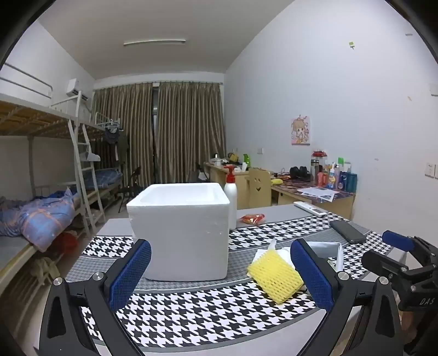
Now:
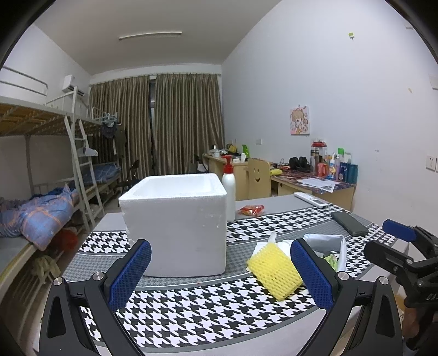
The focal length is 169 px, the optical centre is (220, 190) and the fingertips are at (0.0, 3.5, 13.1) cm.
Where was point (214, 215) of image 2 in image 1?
[217, 222]
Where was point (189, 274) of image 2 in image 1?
[192, 279]
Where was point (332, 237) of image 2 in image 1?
[330, 244]
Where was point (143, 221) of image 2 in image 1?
[149, 227]
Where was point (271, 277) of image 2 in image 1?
[271, 282]
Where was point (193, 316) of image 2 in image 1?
[196, 318]
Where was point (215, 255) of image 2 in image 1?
[217, 260]
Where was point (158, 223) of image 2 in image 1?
[163, 229]
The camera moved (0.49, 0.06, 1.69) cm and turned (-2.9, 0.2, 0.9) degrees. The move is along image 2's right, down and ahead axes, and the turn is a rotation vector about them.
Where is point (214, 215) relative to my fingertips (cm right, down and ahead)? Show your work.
In image 1: (217, 222)
Lens distortion: small
Without the rotation = (217, 222) rotated by (2.9, -0.2, -0.9) degrees = (217, 213)
Shift in x = 217 - 214 = 3 px, too small to triangulate
Estimated depth ≈ 25.5 cm
Right of the camera = (x - centre x) * depth / focal length = (214 - 220) * 25.5 / 169 = -0.9 cm
Down from the camera = (y - centre y) * depth / focal length = (215 - 190) * 25.5 / 169 = 3.8 cm
Offset = (right, down, depth) - fingertips = (-0.9, 3.8, 25.5) - (0.0, 3.5, 13.1) = (-0.9, 0.3, 12.4) cm
Is that point where the fingertips would close? no
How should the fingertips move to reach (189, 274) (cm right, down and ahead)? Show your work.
In image 1: (192, 279)
Lens distortion: too large to triangulate
Estimated depth ≈ 28.2 cm
Right of the camera ≈ -5.7 cm
Down from the camera ≈ 15.6 cm
Offset = (right, down, depth) - fingertips = (-5.7, 15.6, 28.2) - (0.0, 3.5, 13.1) = (-5.7, 12.1, 15.1) cm
Is that point where the fingertips would close? no
